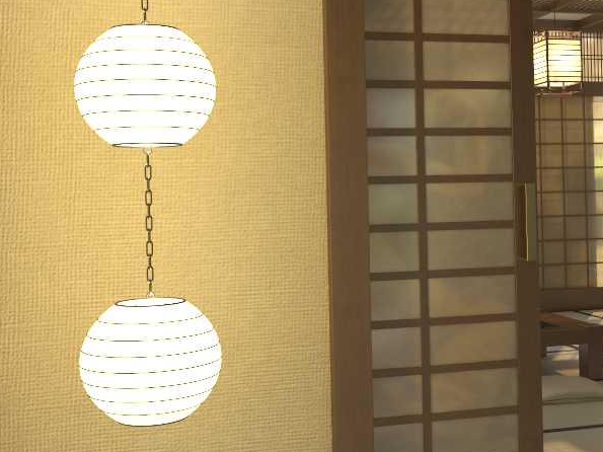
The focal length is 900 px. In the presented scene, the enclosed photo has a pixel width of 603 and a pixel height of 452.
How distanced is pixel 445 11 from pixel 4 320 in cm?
191

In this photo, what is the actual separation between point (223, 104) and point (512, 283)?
4.30 feet

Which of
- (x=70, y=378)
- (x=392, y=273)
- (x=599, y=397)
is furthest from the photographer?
(x=599, y=397)

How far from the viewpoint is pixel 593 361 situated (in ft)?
19.0

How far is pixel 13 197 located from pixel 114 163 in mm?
330

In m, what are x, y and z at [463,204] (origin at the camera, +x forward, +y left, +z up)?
(3.41, -0.62, 0.08)

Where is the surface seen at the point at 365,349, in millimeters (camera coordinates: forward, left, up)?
(3172, -225, -431)

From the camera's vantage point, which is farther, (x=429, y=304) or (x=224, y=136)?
(x=429, y=304)

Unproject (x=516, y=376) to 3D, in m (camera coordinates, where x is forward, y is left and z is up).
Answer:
(3.48, -0.84, -0.59)

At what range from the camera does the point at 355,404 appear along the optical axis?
3.17 metres

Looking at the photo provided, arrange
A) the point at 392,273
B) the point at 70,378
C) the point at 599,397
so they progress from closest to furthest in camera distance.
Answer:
the point at 70,378, the point at 392,273, the point at 599,397

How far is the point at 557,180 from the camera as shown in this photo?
29.9 feet

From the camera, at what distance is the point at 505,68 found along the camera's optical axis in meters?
3.43

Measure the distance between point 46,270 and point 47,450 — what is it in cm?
59

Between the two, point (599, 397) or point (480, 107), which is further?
point (599, 397)

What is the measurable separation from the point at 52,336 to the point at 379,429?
1.22 metres

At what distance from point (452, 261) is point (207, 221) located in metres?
0.96

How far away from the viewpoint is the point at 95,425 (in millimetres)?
3059

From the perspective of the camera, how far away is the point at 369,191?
334 centimetres

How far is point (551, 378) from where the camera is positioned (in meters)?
5.52

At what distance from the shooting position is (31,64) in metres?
2.98

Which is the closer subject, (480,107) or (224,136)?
(224,136)

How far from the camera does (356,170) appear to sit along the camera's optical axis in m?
3.15
